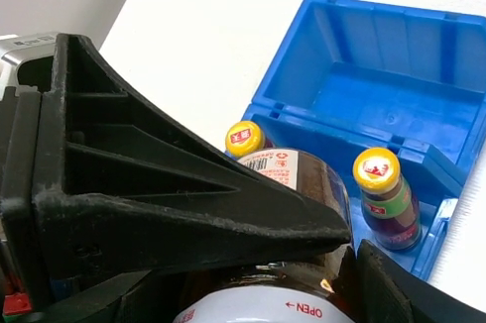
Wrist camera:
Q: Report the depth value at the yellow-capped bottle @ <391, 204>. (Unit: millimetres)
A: Maybe 308 millimetres.
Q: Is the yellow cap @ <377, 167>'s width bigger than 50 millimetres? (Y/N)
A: N
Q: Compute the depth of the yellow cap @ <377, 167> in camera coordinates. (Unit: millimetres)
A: 276 millimetres from the camera.
